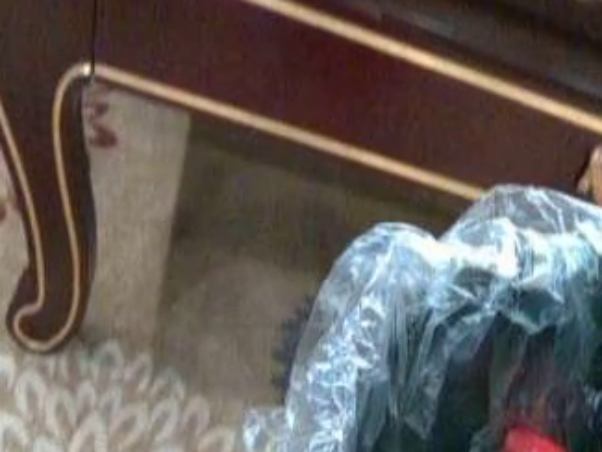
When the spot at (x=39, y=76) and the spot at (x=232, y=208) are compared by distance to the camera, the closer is the spot at (x=39, y=76).
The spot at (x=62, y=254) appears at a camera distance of 0.673 m.
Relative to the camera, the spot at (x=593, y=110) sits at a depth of 0.606 m.
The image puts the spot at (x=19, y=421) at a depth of 0.678 m.
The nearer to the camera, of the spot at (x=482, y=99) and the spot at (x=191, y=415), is the spot at (x=482, y=99).
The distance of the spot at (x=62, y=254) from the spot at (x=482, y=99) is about 0.466 m.
